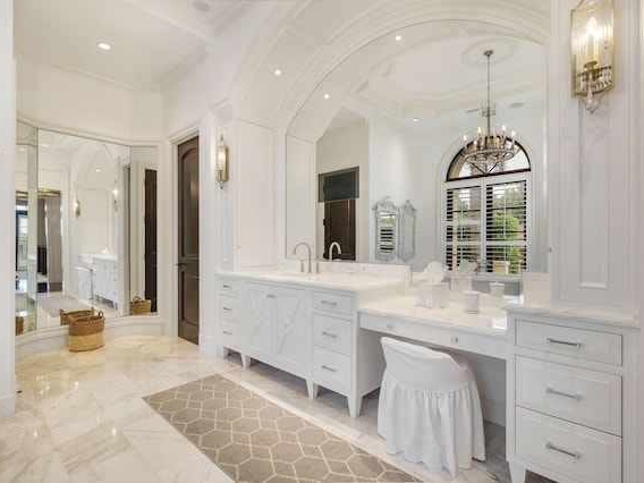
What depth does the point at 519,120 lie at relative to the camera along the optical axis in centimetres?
209

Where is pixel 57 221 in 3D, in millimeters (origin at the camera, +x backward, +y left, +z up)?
(-3914, 3050, 230)

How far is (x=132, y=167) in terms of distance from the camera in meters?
4.38

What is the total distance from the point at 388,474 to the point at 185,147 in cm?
402

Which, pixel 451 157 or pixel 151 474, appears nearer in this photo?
pixel 151 474

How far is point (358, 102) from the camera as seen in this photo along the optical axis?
297 centimetres

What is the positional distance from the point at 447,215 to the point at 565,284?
980 mm

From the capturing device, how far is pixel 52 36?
3.38 meters

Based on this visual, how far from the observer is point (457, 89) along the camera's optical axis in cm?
235

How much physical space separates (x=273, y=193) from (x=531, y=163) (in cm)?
246

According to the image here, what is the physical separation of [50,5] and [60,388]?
10.8 ft

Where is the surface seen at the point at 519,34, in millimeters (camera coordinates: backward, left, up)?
(-2045, -1250, 1305)

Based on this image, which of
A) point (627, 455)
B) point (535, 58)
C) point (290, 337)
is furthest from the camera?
point (290, 337)

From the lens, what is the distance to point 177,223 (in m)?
4.34

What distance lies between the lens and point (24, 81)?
11.7ft

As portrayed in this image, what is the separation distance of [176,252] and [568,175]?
4.17 meters

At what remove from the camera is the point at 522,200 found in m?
2.07

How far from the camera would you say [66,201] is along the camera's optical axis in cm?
401

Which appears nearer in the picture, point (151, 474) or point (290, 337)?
point (151, 474)

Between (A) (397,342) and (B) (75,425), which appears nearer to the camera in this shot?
(A) (397,342)

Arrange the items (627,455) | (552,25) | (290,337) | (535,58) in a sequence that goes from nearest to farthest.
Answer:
(627,455) < (552,25) < (535,58) < (290,337)

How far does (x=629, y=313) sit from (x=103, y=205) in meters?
5.06

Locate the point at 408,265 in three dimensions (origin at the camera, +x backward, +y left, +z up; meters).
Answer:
(-2.64, -0.70, -0.20)
